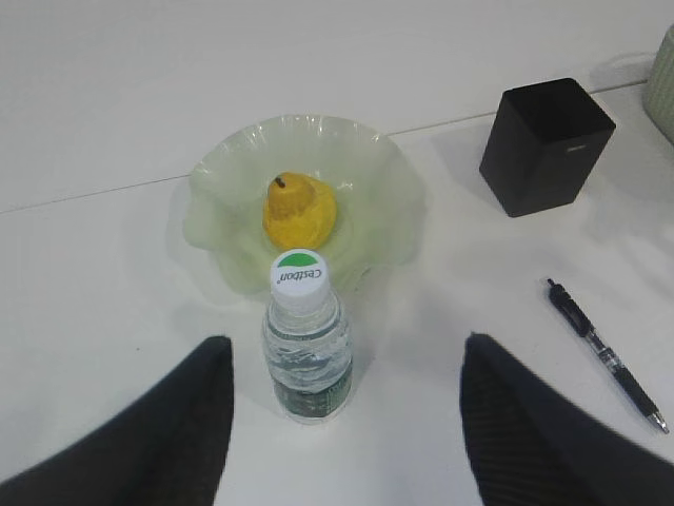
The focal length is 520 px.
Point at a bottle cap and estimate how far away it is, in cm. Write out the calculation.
Position in the image: (300, 279)
Edge pixels: (300, 249), (300, 313)
Apparent span = 313 - 249 = 64 px
Real span ≈ 3.4 cm
Depth = focal length × real span / apparent span = 520 × 3.4 / 64 = 27.6 cm
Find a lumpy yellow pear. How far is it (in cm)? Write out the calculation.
Position in the image: (300, 206)
Edge pixels: (263, 207), (335, 217)
Apparent span = √((335 - 263)² + (217 - 207)²) = 73 px
Real span ≈ 6.6 cm
Depth = focal length × real span / apparent span = 520 × 6.6 / 73 = 47.0 cm
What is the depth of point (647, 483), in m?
0.07
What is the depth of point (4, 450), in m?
0.39
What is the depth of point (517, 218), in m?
0.52
